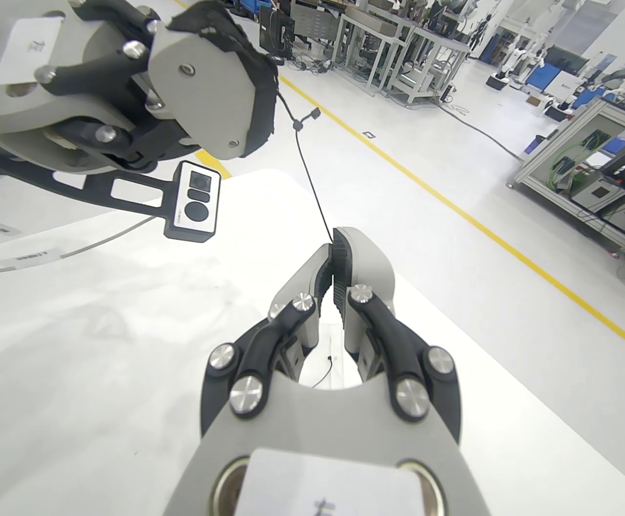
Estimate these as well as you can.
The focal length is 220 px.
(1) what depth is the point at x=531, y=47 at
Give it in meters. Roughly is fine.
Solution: ~4.23 meters
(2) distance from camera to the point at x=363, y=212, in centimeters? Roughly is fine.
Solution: ~164 centimeters
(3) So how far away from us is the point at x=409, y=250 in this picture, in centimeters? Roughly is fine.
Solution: ~153 centimeters
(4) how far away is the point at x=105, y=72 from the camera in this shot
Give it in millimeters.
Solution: ~84 millimeters
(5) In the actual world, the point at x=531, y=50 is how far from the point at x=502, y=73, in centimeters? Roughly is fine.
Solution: ~52 centimeters
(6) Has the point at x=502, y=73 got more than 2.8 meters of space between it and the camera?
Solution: yes
